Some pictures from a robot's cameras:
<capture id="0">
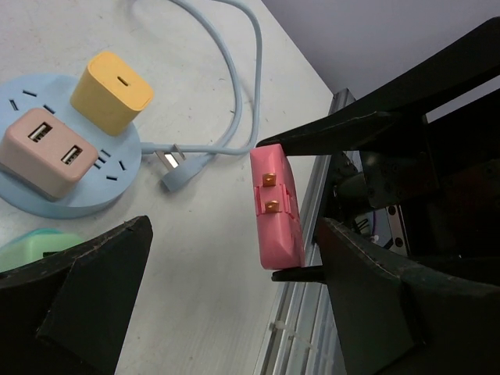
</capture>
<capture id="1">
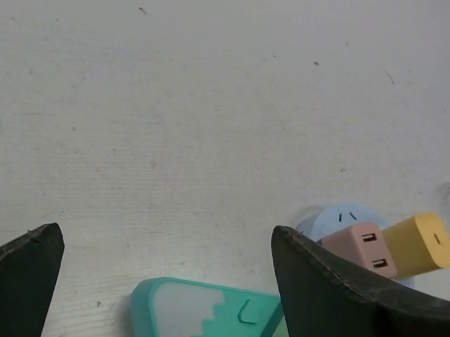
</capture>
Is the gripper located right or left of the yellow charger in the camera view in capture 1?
Left.
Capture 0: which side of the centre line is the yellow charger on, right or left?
Left.
